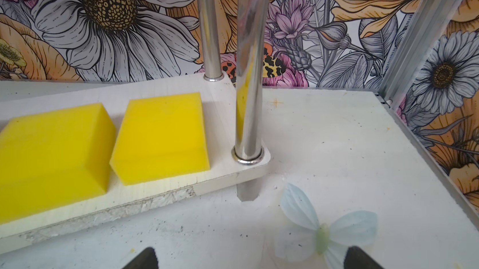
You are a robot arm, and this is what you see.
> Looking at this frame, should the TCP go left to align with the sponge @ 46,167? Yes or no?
Yes.
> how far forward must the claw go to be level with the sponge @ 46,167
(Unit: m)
0.05
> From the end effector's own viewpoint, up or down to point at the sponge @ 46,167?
up
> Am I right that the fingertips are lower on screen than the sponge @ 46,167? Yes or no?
Yes.
